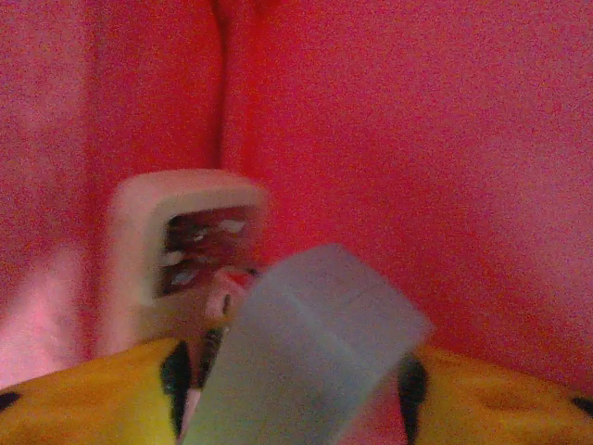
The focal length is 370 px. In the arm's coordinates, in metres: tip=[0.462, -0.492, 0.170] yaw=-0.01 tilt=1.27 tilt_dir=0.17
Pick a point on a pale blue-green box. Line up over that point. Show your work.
Pale blue-green box: pixel (315, 338)
Going straight down, the gripper lands at: (180, 335)
Offset right in the image ≈ -0.016 m, ignoring height (the point only appears right of the landing spot because of the viewpoint)
Offset up in the image ≈ 0.018 m
Image right, in the arm's axes = (cos(yaw), sin(yaw)) = (cos(-0.01), sin(-0.01)) = (1.000, -0.010)
Image up, in the arm's axes = (-sin(yaw), cos(yaw)) = (0.010, 1.000)
Move = offset right × image right + offset up × image up = -0.016 × (1.000, -0.010) + 0.018 × (0.010, 1.000) = (-0.016, 0.018) m
Goal = tip + move = (0.462, -0.492) + (-0.016, 0.018) = (0.446, -0.474) m
Length of the move = √((-0.016)² + 0.018²) = 0.024 m
Lined up before moving (within 0.02 m)? 0.024 ≥ 0.02, so no
